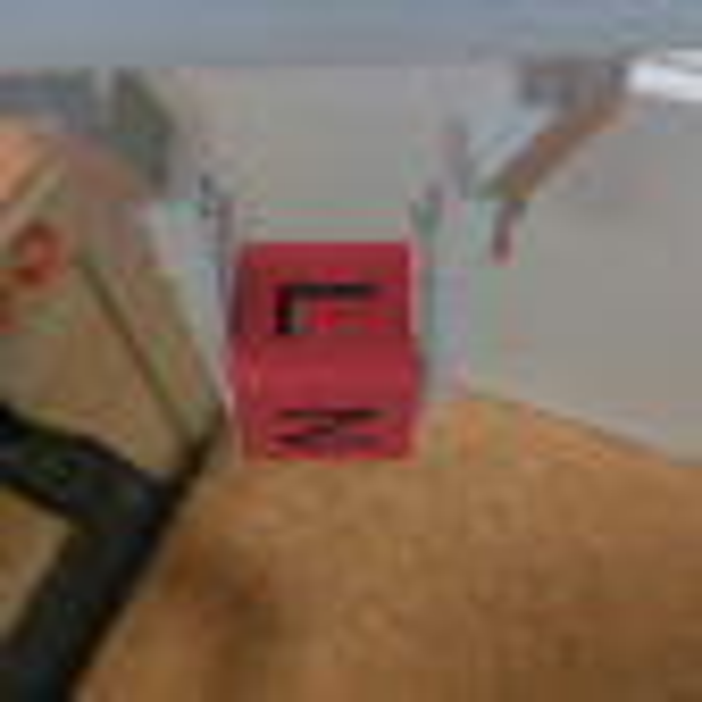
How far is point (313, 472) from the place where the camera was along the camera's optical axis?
0.47m

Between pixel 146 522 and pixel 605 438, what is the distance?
25.9 centimetres

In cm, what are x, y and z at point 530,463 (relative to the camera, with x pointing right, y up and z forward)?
(9.1, -5.9, 46.6)

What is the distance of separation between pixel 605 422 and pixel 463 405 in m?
0.07

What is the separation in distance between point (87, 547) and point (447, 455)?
0.22 m

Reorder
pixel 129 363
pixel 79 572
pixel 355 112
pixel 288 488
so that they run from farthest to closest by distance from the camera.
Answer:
1. pixel 288 488
2. pixel 129 363
3. pixel 355 112
4. pixel 79 572

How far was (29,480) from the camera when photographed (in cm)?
31.7

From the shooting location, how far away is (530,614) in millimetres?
433

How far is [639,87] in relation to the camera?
0.29 meters

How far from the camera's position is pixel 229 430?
48.3 cm

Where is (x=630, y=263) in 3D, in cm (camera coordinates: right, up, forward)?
(11.0, 3.6, 35.7)

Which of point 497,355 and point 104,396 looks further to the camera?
point 497,355

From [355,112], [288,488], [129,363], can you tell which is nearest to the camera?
[355,112]

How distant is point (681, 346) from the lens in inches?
15.27

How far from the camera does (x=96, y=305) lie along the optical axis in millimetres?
361

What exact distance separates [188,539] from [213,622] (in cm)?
4.6

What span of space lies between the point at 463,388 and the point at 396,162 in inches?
6.54

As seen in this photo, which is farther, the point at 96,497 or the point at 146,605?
the point at 146,605

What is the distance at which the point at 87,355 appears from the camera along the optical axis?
36.8 cm

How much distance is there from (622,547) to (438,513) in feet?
0.30

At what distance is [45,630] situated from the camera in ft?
0.94

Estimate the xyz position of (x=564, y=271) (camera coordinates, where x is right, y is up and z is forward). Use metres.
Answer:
(0.087, 0.035, 0.376)

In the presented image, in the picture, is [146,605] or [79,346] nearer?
[79,346]
